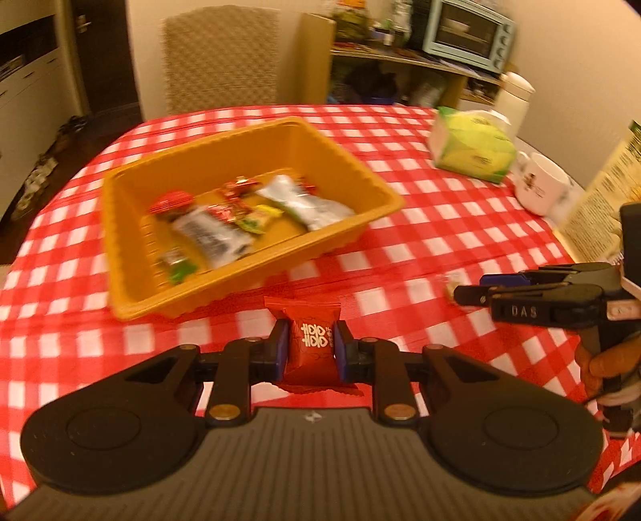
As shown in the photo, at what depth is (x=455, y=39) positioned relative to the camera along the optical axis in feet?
2.89

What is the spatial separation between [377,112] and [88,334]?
0.63 m

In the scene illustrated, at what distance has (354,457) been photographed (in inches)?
1.83

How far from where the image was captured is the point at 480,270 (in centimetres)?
31.2

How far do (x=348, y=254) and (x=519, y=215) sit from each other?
1.028ft

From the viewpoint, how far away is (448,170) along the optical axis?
1.466 feet

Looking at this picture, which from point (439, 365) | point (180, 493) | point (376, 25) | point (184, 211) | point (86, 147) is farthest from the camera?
point (86, 147)

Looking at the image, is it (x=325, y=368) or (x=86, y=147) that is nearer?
(x=325, y=368)

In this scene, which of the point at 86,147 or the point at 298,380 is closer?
the point at 298,380

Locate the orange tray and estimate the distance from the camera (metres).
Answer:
[257,140], 0.362 metres

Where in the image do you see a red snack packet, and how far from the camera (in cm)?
[311, 345], 12.6 cm

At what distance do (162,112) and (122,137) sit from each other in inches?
34.36

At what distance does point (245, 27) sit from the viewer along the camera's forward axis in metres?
0.82

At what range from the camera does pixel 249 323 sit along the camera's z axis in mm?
250

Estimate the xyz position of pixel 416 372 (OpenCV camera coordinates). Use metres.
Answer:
(0.034, 0.039, 0.089)

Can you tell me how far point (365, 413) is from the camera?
6.0 centimetres

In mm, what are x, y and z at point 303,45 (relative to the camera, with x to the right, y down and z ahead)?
(-41, -847, 1004)

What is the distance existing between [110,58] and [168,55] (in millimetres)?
2081

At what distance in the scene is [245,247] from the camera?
0.932 feet
